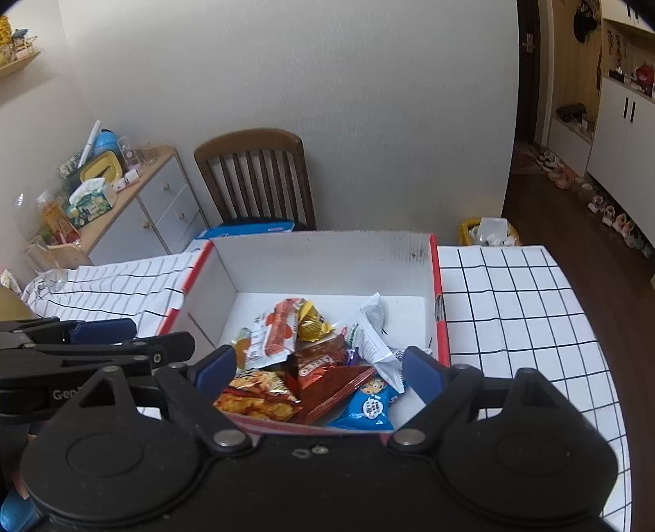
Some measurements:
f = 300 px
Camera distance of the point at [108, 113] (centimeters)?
85.8cm
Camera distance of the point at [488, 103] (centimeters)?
79.4cm
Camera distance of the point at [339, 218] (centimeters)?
120.6cm
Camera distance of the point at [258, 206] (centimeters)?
114.1cm
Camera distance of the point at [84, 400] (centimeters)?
6.1cm
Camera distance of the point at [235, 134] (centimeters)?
92.9cm
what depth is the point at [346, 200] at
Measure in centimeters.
114.6cm
